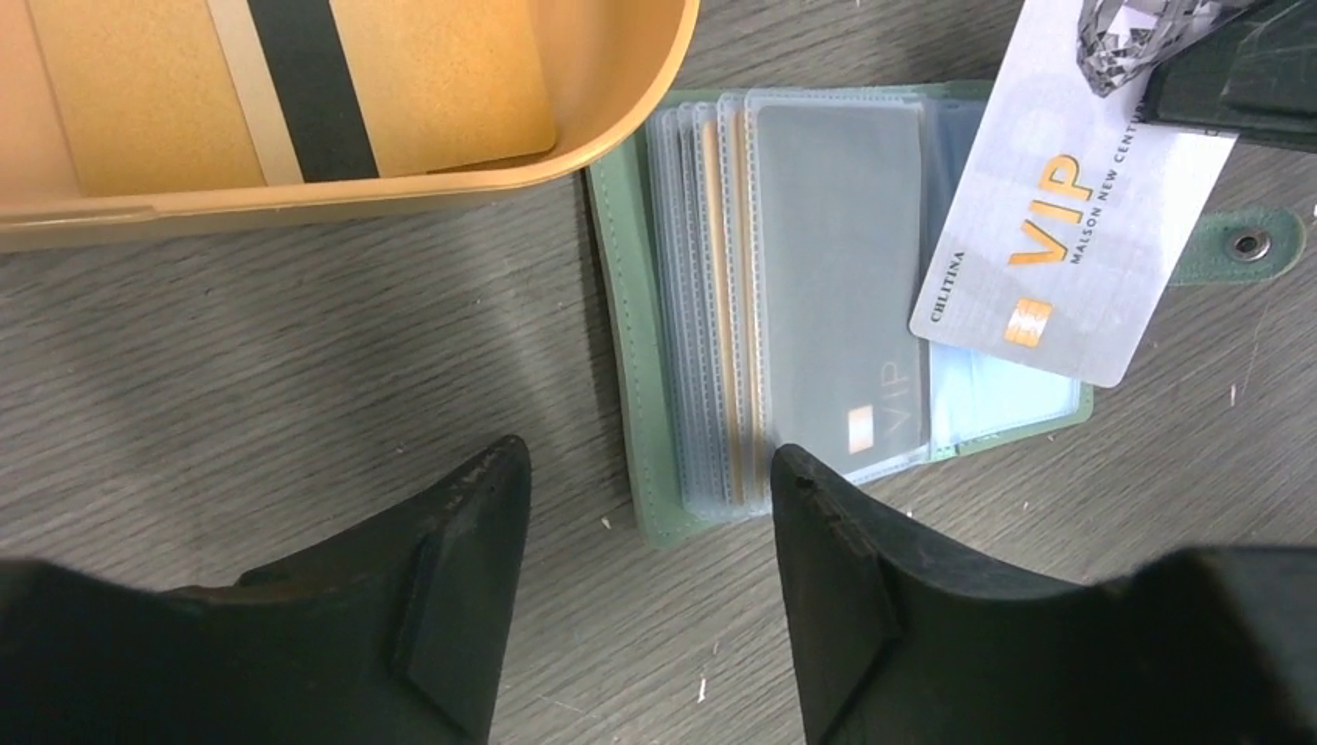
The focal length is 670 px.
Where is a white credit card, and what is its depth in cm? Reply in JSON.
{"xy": [1086, 185], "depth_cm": 15.3}
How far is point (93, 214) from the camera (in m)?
0.083
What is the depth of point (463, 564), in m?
0.092
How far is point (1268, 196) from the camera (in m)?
0.245
